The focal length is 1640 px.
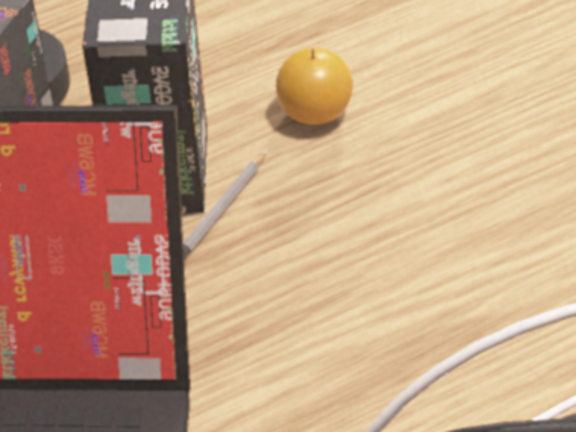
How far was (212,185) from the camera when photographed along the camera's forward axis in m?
1.238

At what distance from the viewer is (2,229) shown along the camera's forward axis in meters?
1.049

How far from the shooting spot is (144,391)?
3.575ft

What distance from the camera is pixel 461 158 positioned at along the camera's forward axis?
124.7 centimetres

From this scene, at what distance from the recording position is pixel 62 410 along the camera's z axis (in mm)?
1081
